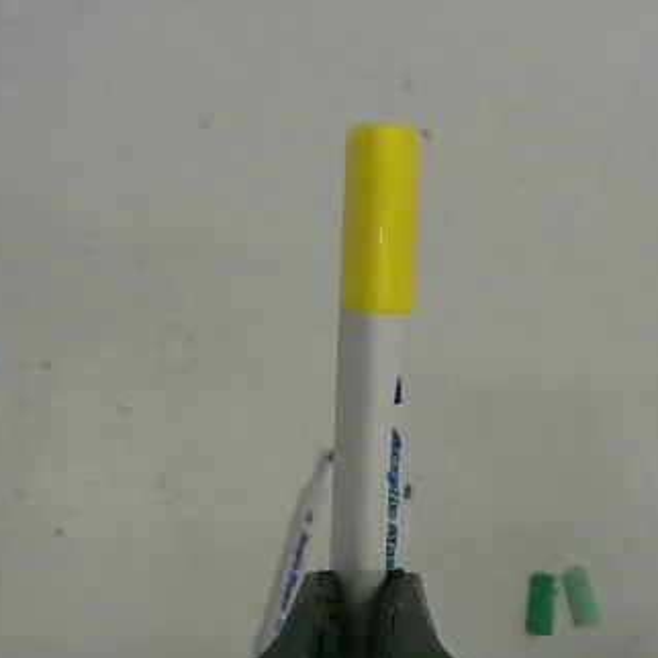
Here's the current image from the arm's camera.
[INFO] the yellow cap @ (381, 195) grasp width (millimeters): 12
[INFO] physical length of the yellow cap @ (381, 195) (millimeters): 30
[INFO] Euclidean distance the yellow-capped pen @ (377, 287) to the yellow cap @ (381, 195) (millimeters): 15
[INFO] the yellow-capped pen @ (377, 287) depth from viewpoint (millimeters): 129
